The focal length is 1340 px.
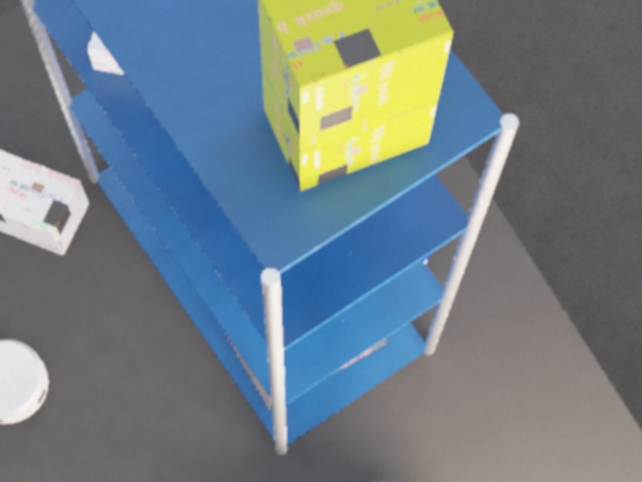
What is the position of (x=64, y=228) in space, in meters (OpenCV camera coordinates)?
(-0.279, -0.014, 1.457)

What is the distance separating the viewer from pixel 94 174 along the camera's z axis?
1499 millimetres

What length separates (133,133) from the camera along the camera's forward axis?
3.648ft

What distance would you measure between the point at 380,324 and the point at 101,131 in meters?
0.335

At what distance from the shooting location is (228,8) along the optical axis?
0.932 meters

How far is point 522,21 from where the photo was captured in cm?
234.1

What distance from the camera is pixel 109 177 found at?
151.8 centimetres

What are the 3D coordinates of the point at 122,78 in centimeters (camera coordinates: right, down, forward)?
(-16.7, -13.7, 112.9)

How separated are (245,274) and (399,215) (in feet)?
0.438

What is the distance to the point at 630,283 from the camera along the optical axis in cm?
218.2

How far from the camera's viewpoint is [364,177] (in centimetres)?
89.1

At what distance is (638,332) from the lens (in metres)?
2.155

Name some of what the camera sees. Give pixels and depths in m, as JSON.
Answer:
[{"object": "box", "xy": [351, 64], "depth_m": 0.747}, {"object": "can", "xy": [5, 381], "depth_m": 1.407}]
